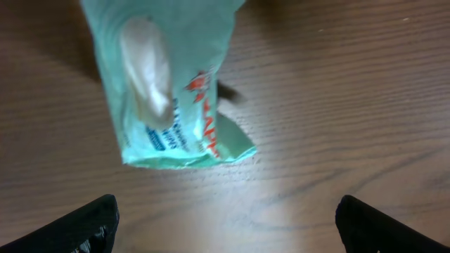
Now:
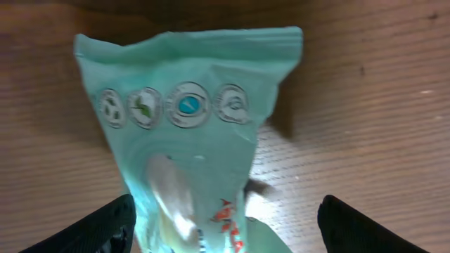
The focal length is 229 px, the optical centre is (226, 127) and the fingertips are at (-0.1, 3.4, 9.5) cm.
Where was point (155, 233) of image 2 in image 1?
[128, 112]
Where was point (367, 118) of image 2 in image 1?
[342, 16]
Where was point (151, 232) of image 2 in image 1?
[124, 112]
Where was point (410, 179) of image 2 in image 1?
[372, 83]
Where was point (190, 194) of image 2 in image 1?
[167, 58]
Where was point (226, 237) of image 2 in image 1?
[199, 107]
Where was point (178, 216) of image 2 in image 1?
[154, 85]
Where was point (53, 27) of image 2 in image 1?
out of view
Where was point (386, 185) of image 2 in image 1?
[350, 87]
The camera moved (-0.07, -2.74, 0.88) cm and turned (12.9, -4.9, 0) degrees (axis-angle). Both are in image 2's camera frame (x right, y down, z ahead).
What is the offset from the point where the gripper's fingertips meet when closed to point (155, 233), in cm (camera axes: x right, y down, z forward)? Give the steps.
Match in image 1: (128, 112)
Lens distortion: small
Corrected for the turn = (128, 112) rotated by (-12.9, 4.9, 0) degrees = (150, 164)
Disparity in y = 164 - 233 = -69 px
Pixels from centre = 164 - 127 = 37 px
Depth = (focal length · move down - pixels from centre · move ahead) / disparity = (229 · (-2.74) - 37 · 0.88) / (-69) = (-627.46 - 32.56) / (-69) = -660.02 / (-69) = 9.6 cm
Right of the camera = (x - centre x) · depth / focal length = (155 - 226) · 9.6 / 229 = -3.0 cm
Down from the camera = (y - centre y) · depth / focal length = (233 - 127) · 9.6 / 229 = 4.4 cm
From the fingertips = (right, down, depth) - fingertips = (-3.0, 4.4, 9.6) - (-0.1, 3.4, 9.5) = (-2.9, 1.0, 0.1) cm
Between the fingers? maybe
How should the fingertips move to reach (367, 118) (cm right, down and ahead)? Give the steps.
Match in image 1: (342, 16)
Lens distortion: small
Corrected for the turn = (342, 16) rotated by (-12.9, 4.9, 0) degrees = (357, 71)
Disparity in y = 71 - 118 = -47 px
Pixels from centre = 71 - 127 = -56 px
Depth = (focal length · move down - pixels from centre · move ahead) / disparity = (229 · (-2.74) - (-56) · 0.88) / (-47) = (-627.46 - (-49.28)) / (-47) = -578.18 / (-47) = 12.3 cm
Right of the camera = (x - centre x) · depth / focal length = (367 - 226) · 12.3 / 229 = 7.6 cm
Down from the camera = (y - centre y) · depth / focal length = (118 - 127) · 12.3 / 229 = -0.5 cm
From the fingertips = (right, down, depth) - fingertips = (7.6, -0.5, 12.3) - (-0.1, 3.4, 9.5) = (7.7, -3.9, 2.8) cm
Between the fingers? no
